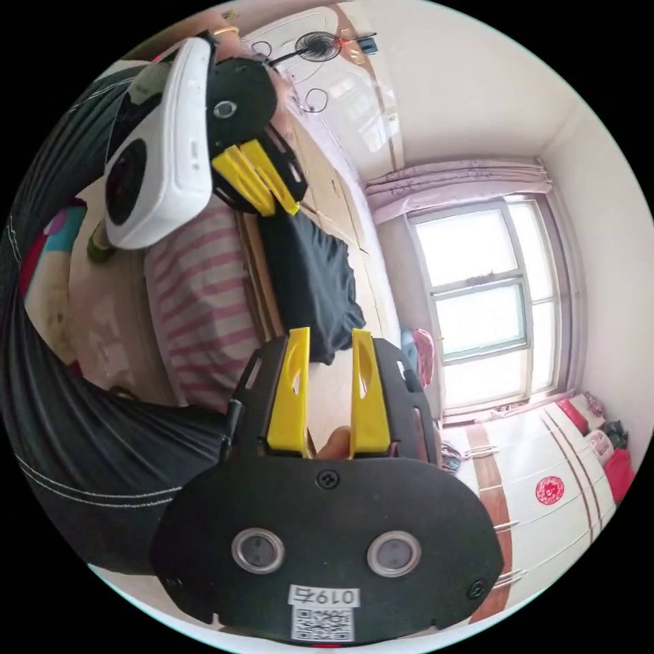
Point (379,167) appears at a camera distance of 7.0 ft.
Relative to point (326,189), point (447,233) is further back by 6.2 ft.
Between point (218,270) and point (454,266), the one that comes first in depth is point (218,270).
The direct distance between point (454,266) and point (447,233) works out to 1.9 ft.
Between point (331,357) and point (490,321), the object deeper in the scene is point (490,321).
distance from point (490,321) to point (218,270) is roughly 13.1 ft
